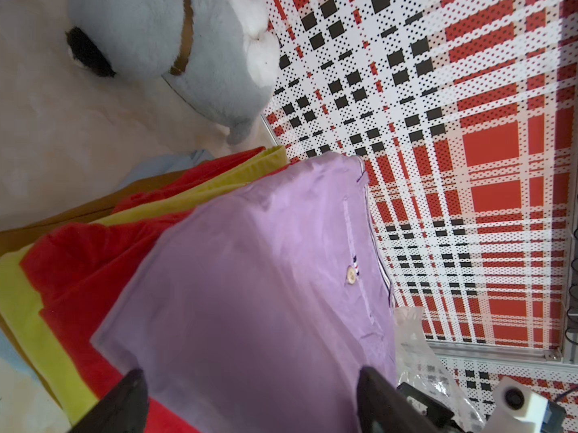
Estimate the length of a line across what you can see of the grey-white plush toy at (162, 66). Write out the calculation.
Actual size ~ 21.8 cm
Edge pixels: (85, 66), (278, 66)
Size in pixels = 278 - 85 = 193 px
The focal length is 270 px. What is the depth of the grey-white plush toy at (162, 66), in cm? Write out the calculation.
Distance = focal length * actual size / size in pixels = 270 * 21.8 / 193 = 30.5 cm
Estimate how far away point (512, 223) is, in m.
0.554
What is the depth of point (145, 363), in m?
0.088
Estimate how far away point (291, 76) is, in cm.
51.7
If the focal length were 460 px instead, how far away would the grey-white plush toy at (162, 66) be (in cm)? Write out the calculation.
Distance = focal length * actual size / size in pixels = 460 * 21.8 / 193 = 52.0 cm
